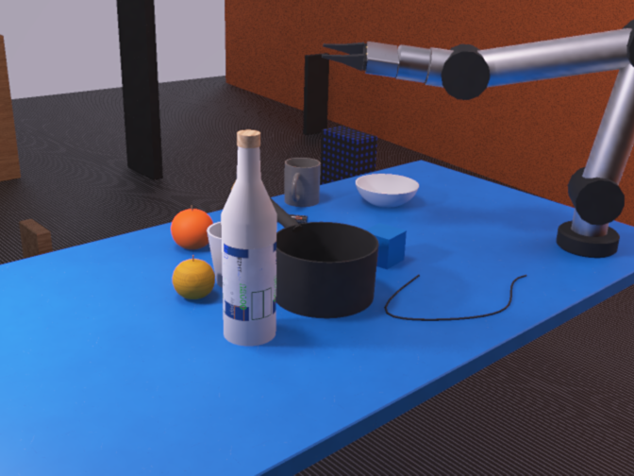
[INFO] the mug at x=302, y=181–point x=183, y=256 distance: 0.3 m
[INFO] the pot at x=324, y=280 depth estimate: 1.1 m
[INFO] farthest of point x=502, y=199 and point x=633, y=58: Point x=502, y=199
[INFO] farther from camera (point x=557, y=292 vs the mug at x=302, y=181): The mug at x=302, y=181
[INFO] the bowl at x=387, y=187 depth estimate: 1.7 m
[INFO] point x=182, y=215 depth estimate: 1.4 m
